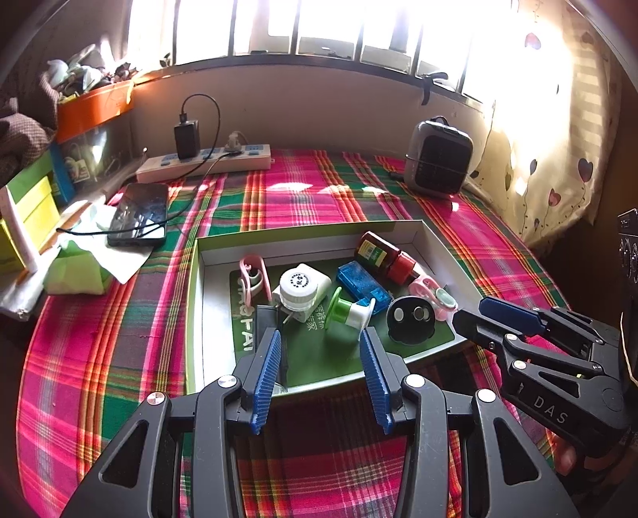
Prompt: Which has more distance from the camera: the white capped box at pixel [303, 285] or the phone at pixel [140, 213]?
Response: The phone

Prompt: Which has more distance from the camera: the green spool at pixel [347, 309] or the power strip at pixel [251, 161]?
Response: The power strip

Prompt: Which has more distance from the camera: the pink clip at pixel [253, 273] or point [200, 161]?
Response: Point [200, 161]

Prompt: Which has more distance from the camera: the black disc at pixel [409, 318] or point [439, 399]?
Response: The black disc at pixel [409, 318]

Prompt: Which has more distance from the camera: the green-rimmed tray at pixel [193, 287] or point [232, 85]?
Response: Point [232, 85]

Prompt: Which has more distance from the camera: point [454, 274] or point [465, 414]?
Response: Point [454, 274]

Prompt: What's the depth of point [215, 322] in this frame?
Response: 7.2 inches

